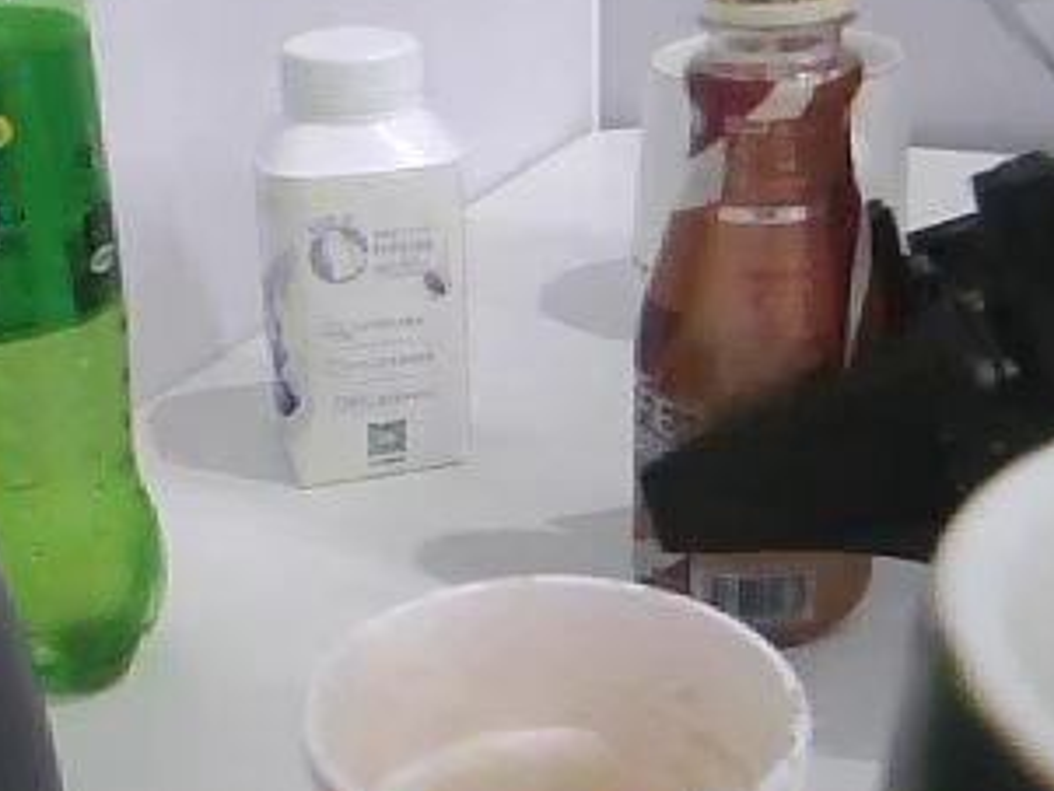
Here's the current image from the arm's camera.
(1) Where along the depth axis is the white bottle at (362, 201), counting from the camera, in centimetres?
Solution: 46.1 cm
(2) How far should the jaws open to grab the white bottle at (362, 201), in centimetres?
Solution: 5.5 cm
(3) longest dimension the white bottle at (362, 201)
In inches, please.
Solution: 4.9 in
